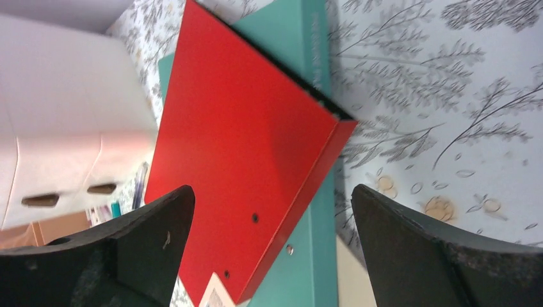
right or left: where does the cream drawer box seen at x=78, y=125 have to go to get to the teal folder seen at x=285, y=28?
(A) right
(B) left
A
Is the teal folder supposed to come closer to the camera or go farther from the camera to get to the cream drawer box seen at x=78, y=125?
(A) closer
(B) farther
B
As seen in the frame, should the teal folder be carried up or down to reach the cream drawer box seen at x=78, y=125?
(A) down
(B) up
A
